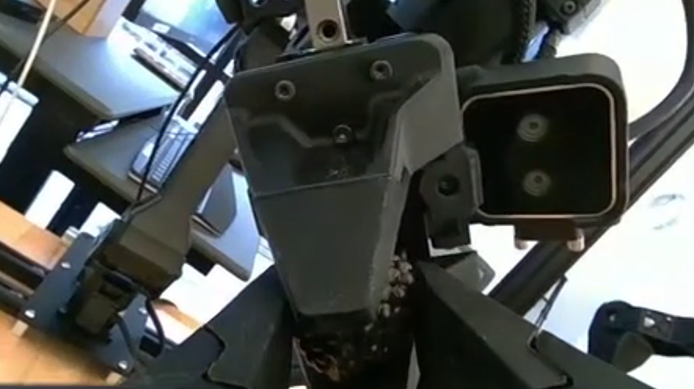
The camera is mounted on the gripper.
Which sits further from the lens, the spot at pixel (459,204) or the spot at pixel (338,93)?
the spot at pixel (459,204)

Let me know the depth of the spot at pixel (153,264).
about 47.7cm

I'm wondering how far the spot at pixel (452,344) is from the spot at pixel (338,93).
about 7.6cm

how much deeper in the frame is the spot at pixel (592,85) than the spot at pixel (452,344)
about 9.2cm

Need depth of the spot at pixel (349,107) from the camera.
about 13.4cm

What is the depth value of the spot at pixel (383,96)?
about 13.2cm

